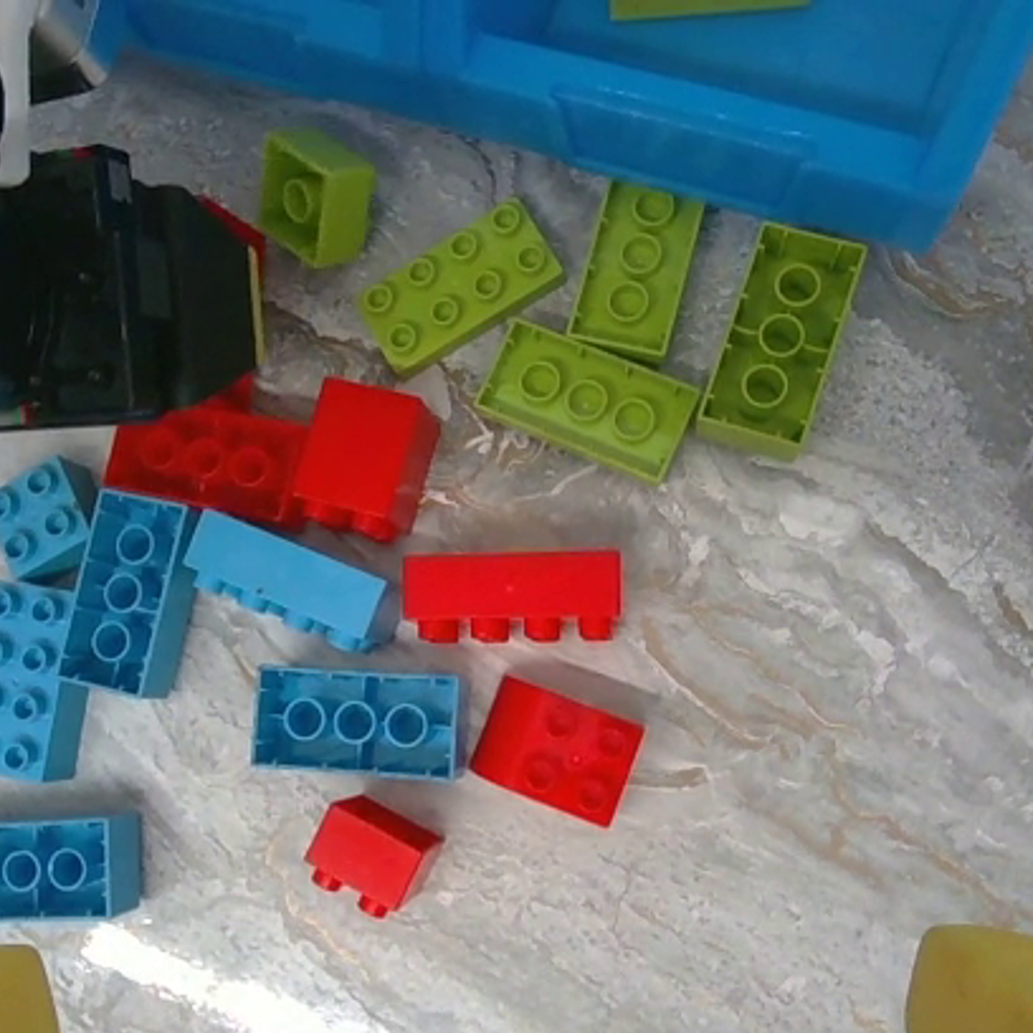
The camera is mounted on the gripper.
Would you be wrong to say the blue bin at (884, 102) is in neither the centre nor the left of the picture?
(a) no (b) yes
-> (a) no
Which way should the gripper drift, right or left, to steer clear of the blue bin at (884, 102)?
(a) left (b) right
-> (a) left
